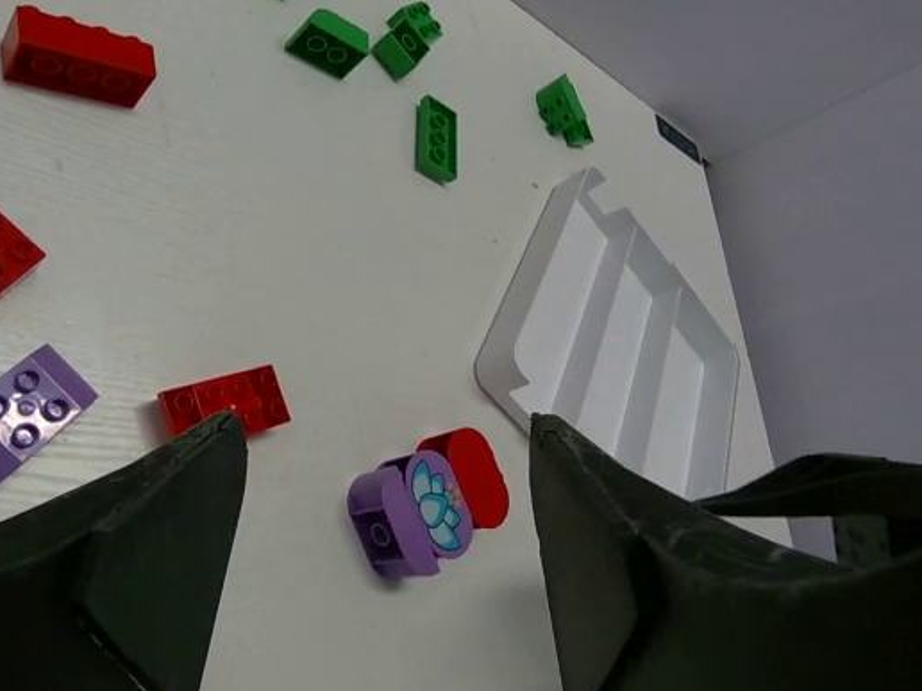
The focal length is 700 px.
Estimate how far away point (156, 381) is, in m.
0.340
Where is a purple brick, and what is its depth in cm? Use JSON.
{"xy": [13, 418], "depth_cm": 27.8}
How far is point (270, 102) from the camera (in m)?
0.442
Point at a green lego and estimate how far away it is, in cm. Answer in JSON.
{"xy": [329, 43], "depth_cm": 46.4}
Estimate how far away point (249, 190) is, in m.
0.411
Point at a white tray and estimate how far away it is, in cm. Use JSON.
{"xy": [592, 343], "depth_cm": 56.8}
